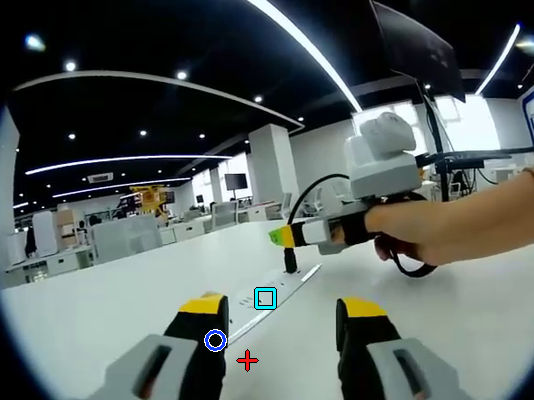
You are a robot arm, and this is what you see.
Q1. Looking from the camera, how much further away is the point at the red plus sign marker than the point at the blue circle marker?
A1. Roughly 3 centimetres.

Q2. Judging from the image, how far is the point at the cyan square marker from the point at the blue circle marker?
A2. Roughly 13 centimetres.

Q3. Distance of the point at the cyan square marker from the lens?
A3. Roughly 20 centimetres.

